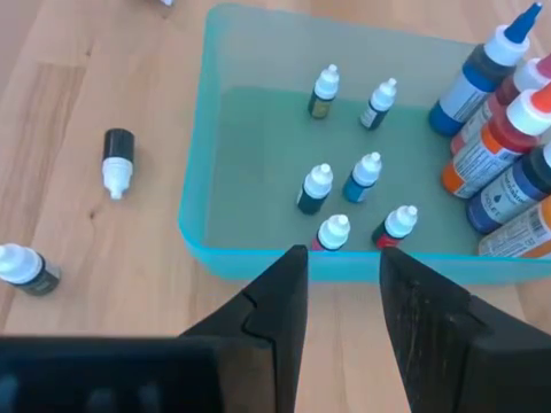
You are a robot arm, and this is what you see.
Prompt: Would a 15 centimetres advance of the TCP along its approach vector fall short of the small dark food coloring bottle near <20, 265>? Return a boolean.
Response: false

Prompt: how far sideways is the small dark food coloring bottle near <20, 265> from the tool tip
A rough figure will do.
Response: left: 15 centimetres

